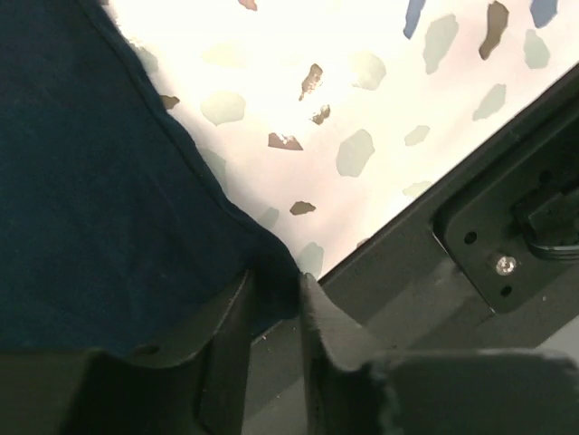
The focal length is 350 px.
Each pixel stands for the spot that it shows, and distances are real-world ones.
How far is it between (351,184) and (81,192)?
10.2 centimetres

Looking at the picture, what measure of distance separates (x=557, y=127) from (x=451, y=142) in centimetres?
4.3

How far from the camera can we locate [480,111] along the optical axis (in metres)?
0.14

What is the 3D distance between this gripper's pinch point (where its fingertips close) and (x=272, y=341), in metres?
0.04

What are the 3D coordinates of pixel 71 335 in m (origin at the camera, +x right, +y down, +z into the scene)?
(-0.094, 0.048, 0.146)

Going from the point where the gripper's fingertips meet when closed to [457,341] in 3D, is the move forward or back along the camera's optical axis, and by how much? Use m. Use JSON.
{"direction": "forward", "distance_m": 0.036}

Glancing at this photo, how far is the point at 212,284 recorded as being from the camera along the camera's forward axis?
0.485 feet

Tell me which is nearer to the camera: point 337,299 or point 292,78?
point 292,78

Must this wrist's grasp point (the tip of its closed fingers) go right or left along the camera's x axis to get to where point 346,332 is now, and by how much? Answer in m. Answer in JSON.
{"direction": "right", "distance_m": 0.020}

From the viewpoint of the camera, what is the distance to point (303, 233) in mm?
150

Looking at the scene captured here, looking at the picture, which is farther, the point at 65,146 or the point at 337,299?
the point at 337,299

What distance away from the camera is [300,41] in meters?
0.12

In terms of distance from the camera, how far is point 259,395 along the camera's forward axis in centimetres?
17.6

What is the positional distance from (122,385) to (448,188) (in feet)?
0.48

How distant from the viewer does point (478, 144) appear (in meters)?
0.15

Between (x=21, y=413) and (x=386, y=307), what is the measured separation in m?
0.16

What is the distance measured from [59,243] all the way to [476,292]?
7.35 inches

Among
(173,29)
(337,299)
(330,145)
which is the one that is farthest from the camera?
(337,299)

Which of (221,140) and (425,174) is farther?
(425,174)

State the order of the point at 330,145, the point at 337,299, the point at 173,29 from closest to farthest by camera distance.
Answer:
the point at 173,29
the point at 330,145
the point at 337,299

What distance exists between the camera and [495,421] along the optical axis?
0.03 meters

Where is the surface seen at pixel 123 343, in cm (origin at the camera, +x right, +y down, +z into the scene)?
(-7.4, 5.3, 15.2)

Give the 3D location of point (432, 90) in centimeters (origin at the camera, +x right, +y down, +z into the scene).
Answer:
(5.4, -5.1, 13.8)

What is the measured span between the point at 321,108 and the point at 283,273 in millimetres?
69

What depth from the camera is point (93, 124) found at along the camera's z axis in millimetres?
118

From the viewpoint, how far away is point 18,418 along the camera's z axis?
2.9 cm

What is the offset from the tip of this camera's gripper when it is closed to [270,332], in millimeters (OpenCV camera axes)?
(-4, 27, 16)
